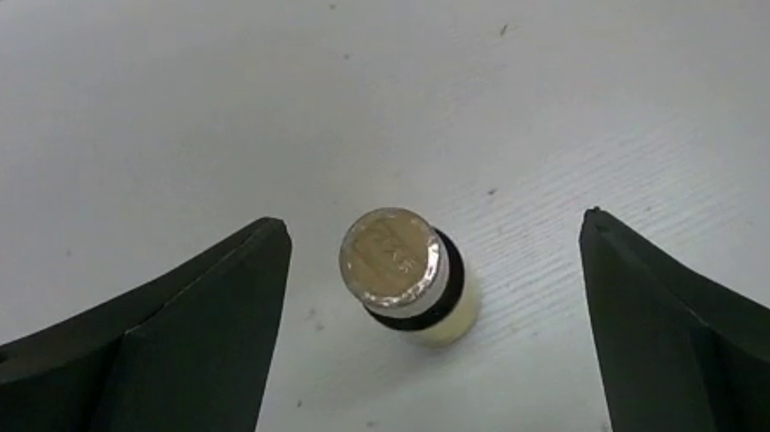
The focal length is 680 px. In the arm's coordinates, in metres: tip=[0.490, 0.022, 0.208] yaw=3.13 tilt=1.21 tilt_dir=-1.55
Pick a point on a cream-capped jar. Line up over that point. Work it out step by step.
Cream-capped jar: pixel (404, 270)
Where the gripper would land: (447, 258)
Error right in the picture: about -0.011 m
Error up in the picture: about -0.003 m
Picture right, in the arm's axes = (cos(yaw), sin(yaw)) = (cos(3.13), sin(3.13)) = (-1.000, 0.012)
Picture up, in the arm's axes = (-sin(yaw), cos(yaw)) = (-0.012, -1.000)
Move = error right * picture right + error up * picture up = -0.011 * (-1.000, 0.012) + (-0.003) * (-0.012, -1.000) = (0.011, 0.003) m
New position = tip + move = (0.490, 0.022) + (0.011, 0.003) = (0.501, 0.025) m
Distance to move = sqrt(0.011^2 + 0.003^2) = 0.011 m
Lined up to begin with (within 0.02 m)? 0.011 < 0.02, so yes
